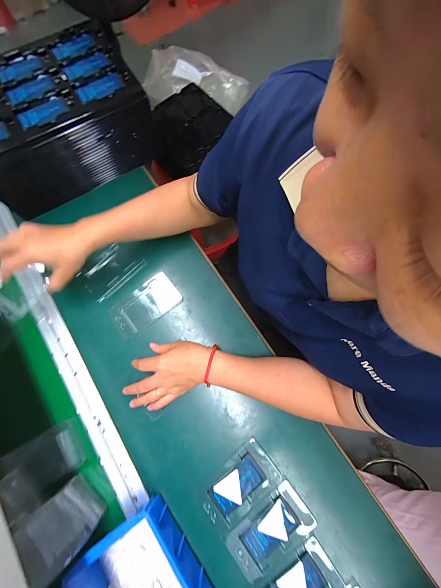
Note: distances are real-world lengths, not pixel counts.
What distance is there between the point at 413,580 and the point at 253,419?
0.331 m

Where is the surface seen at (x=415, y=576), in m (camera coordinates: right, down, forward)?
(0.298, 0.432, 0.366)

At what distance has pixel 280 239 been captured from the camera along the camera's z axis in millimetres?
277

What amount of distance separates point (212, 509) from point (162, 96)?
116.3 centimetres

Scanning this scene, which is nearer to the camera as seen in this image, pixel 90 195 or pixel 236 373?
pixel 236 373

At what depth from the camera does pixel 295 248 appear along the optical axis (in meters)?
0.220

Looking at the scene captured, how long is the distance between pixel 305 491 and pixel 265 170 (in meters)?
0.471

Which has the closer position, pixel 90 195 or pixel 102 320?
pixel 102 320

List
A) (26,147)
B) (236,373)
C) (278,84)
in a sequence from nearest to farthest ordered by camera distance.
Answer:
(278,84), (236,373), (26,147)

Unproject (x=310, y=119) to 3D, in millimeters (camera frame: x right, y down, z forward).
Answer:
(76, -146, 202)

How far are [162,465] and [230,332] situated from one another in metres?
0.246

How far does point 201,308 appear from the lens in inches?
18.37

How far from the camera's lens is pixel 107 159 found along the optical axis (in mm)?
497

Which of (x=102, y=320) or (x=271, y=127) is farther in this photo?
(x=102, y=320)

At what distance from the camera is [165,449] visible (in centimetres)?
40.3

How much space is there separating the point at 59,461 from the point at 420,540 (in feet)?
2.330

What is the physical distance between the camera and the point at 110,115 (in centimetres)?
42.7

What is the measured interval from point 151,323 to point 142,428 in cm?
18.0

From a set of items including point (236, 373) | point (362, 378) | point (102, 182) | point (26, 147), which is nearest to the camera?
point (362, 378)

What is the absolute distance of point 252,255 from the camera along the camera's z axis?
1.037 ft

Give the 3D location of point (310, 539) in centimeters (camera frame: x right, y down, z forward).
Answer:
(13.6, 37.0, 36.1)

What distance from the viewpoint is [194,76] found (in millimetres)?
817

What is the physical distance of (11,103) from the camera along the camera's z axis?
0.427 meters
